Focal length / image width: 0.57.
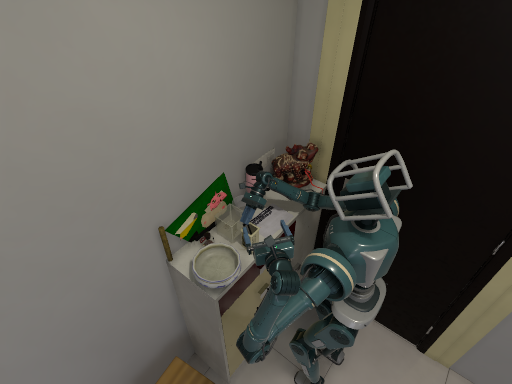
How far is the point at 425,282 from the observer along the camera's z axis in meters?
1.683

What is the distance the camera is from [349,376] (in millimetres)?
1873

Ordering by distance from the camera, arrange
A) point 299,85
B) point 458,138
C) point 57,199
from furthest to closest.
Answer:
point 299,85
point 458,138
point 57,199

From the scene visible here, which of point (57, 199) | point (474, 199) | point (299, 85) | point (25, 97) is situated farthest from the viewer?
point (299, 85)

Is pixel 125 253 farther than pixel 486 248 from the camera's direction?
No

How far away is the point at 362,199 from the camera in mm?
967

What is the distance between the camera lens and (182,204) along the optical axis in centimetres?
127.0

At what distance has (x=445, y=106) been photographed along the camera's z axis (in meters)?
1.177

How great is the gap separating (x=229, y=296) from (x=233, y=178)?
560 millimetres

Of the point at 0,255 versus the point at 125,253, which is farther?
the point at 125,253

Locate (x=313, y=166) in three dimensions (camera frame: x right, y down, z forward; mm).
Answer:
(337, -149, 1746)

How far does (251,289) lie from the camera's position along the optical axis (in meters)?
1.471

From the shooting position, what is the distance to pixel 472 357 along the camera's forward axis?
1.746 metres

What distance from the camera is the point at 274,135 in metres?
1.646

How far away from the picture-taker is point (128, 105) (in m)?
0.890

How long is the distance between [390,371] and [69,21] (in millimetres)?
2337

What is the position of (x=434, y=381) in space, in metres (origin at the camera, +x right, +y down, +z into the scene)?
(1.109, 1.177, 1.853)

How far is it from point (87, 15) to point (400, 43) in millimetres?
1078

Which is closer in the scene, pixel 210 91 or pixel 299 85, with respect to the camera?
pixel 210 91

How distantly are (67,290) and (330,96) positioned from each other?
1342 mm

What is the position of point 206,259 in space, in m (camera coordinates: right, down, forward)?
(-0.219, 0.299, 1.320)

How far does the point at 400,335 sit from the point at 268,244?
5.974 ft

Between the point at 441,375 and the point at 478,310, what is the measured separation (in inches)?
25.23
